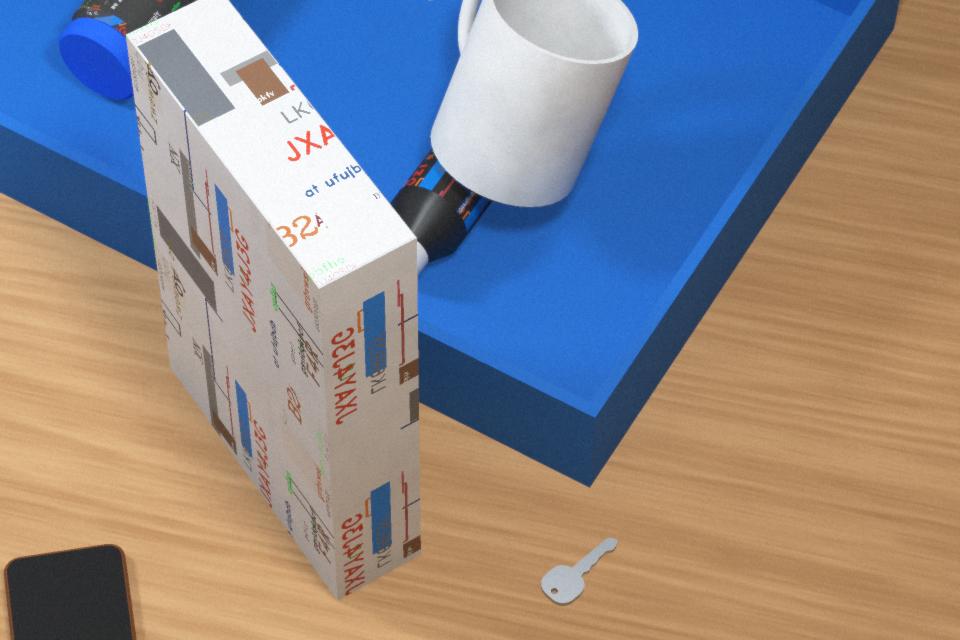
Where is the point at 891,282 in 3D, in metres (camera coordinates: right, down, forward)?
(0.249, -0.023, 1.836)

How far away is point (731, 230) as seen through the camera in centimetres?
178.8

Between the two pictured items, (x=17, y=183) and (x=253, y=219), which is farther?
(x=17, y=183)

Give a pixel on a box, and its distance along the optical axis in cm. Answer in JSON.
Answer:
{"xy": [283, 291], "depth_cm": 151.1}

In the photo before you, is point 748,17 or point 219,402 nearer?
point 219,402

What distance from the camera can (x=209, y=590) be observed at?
5.614ft

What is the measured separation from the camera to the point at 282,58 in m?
1.926

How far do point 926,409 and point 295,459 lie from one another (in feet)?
1.277

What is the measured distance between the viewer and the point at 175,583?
5.622ft

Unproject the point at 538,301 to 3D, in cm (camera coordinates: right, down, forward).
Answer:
(3.5, -1.1, 182.2)

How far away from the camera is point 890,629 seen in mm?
1701

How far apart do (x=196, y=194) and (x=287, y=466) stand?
0.588 ft

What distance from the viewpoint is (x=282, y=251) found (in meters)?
1.480

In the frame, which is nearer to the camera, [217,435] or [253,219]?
[253,219]

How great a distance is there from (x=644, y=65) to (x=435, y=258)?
0.694 ft

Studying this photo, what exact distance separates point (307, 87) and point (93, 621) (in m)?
0.400

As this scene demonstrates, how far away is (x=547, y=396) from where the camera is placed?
1700 mm

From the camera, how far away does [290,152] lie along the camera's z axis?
1501 millimetres
